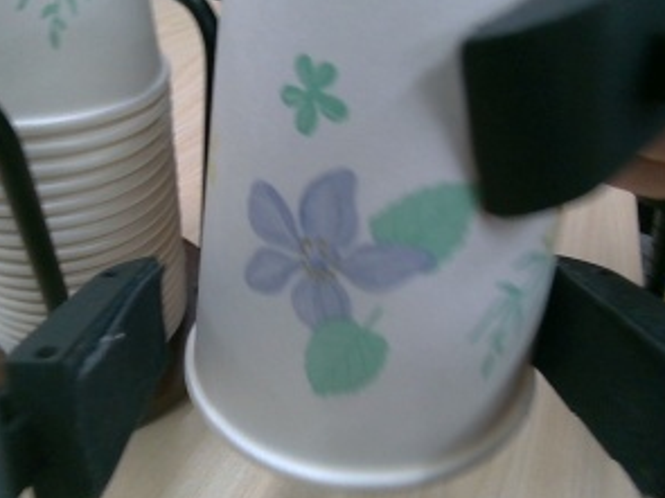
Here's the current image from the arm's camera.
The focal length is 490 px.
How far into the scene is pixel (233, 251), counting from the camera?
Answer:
It's 0.073 meters away.
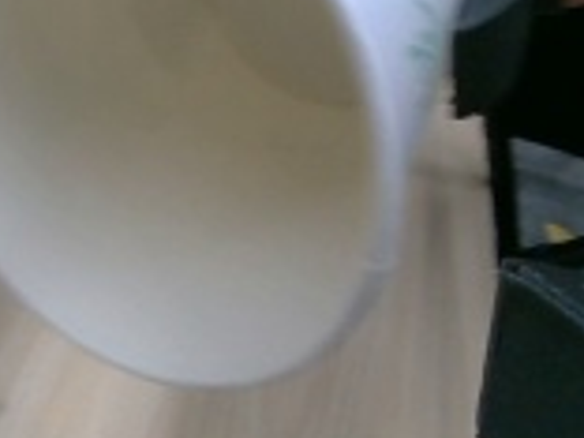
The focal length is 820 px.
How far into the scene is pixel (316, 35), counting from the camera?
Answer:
It's 0.159 meters away.
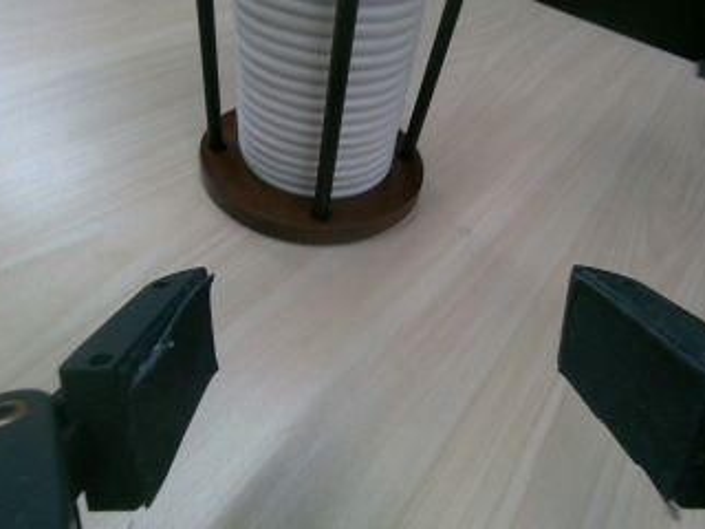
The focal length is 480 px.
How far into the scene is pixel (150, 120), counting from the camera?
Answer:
It's 0.245 meters away.
